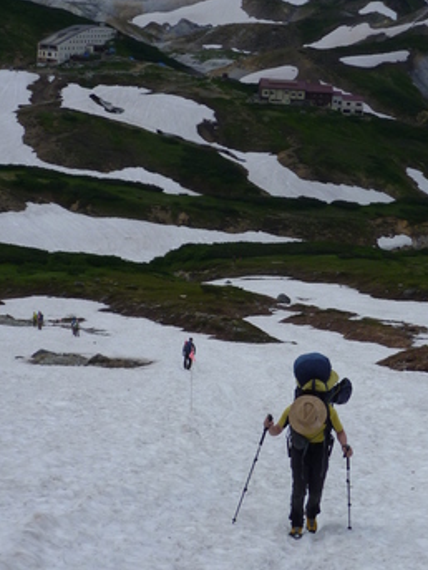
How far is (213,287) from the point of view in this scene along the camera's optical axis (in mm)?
69956

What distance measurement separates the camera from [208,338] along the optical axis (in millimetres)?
47272

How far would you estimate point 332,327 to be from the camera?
5340 centimetres

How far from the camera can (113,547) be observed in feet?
38.5

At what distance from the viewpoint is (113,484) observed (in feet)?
49.2

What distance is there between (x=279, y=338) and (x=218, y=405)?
74.1 feet

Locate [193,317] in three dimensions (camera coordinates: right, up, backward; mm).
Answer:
(-1523, -2429, -53265)

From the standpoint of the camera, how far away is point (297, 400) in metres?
12.3

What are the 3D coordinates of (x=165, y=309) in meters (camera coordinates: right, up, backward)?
(-3.87, -1.94, -57.03)

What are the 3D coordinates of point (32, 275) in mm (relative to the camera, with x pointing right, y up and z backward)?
(-18962, 926, -75654)

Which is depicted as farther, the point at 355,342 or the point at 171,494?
the point at 355,342

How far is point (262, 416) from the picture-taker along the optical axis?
79.6 feet

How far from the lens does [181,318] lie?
53.8 metres

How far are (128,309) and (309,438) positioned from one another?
48775mm

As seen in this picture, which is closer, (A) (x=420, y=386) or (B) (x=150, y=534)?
(B) (x=150, y=534)

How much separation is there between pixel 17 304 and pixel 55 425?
44.7 m

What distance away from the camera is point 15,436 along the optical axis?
736 inches

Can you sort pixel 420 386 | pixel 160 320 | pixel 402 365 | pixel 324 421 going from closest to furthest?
pixel 324 421 → pixel 420 386 → pixel 402 365 → pixel 160 320

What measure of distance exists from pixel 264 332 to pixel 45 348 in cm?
1578

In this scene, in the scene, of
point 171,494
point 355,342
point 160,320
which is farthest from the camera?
point 160,320

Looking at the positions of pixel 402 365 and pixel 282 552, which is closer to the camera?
pixel 282 552

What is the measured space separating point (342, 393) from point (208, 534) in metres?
3.52

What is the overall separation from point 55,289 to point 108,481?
185 ft
